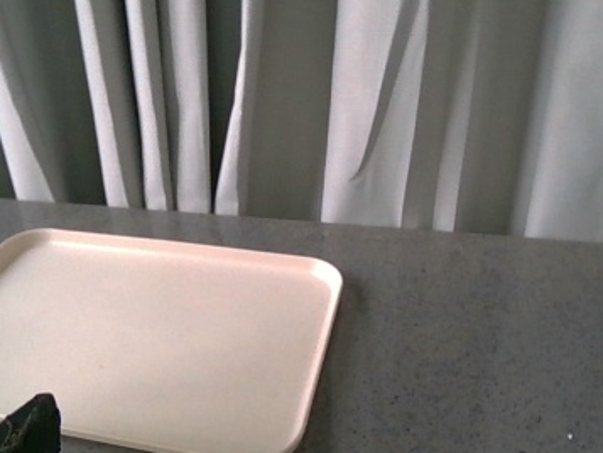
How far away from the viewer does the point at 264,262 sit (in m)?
0.58

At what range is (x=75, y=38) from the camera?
62.6cm

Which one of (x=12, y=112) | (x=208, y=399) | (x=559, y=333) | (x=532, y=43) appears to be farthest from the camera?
(x=12, y=112)

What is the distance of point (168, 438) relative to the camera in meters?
0.41

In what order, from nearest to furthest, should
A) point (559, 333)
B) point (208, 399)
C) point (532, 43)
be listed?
point (208, 399) → point (559, 333) → point (532, 43)

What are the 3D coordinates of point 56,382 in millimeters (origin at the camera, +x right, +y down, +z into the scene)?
(-169, 108, 454)

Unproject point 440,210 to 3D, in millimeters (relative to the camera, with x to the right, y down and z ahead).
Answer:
(129, -14, 637)

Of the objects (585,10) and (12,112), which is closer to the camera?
(585,10)

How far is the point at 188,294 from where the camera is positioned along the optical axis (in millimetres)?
549

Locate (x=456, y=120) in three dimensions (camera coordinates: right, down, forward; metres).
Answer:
(0.132, -0.090, 0.584)

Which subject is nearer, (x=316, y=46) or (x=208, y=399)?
(x=208, y=399)

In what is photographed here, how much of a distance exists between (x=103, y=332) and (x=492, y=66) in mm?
380

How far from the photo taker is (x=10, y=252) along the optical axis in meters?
0.60

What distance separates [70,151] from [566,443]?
1.760 ft

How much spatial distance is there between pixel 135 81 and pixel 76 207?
0.516 ft

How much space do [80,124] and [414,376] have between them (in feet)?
1.38

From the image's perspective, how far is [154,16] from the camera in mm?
578

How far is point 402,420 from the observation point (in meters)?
0.43

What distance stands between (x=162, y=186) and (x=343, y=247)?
193 mm

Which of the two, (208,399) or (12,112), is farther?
(12,112)

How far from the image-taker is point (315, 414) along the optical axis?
1.418 ft

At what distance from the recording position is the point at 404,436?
16.37 inches

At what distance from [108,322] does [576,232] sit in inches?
16.53
